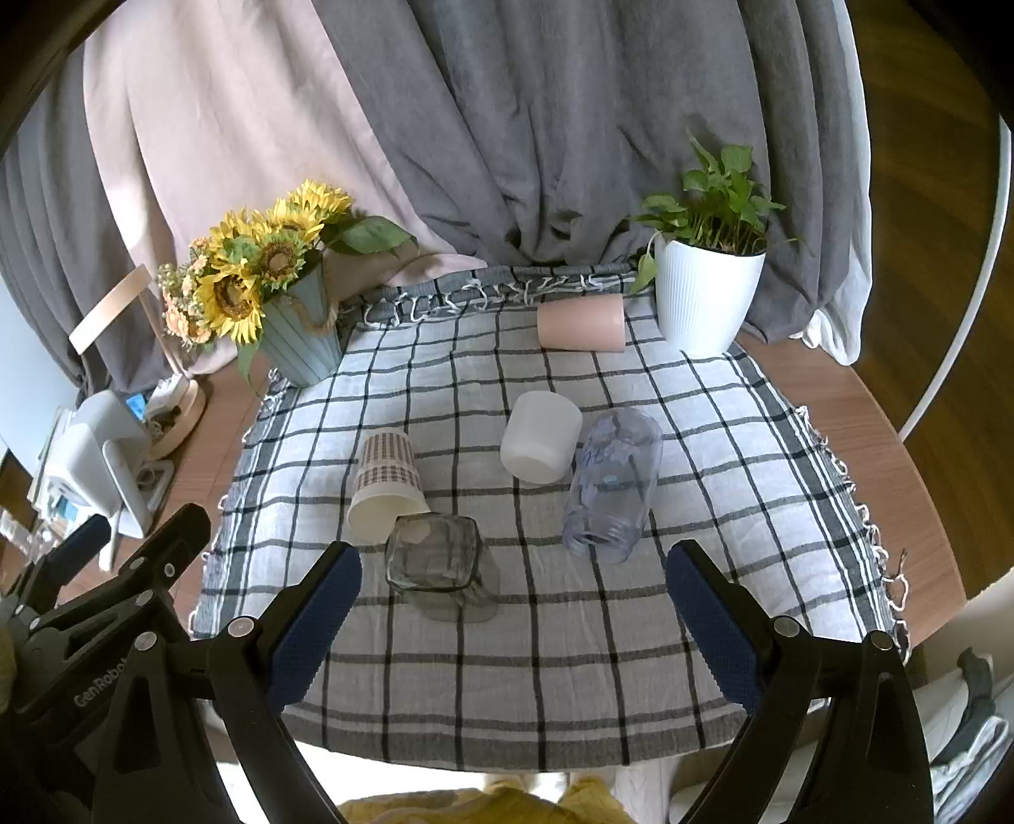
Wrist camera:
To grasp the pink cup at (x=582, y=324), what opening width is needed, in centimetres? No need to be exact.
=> About 7 cm.
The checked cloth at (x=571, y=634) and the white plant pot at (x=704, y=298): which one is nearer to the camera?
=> The checked cloth.
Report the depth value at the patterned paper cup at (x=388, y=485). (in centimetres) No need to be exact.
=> 31 cm, roughly.
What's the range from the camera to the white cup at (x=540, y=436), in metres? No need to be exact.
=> That's 0.33 m.
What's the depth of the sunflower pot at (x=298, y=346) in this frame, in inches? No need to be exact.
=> Maybe 18 in.
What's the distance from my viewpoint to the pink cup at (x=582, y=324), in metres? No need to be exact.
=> 0.45 m or so.
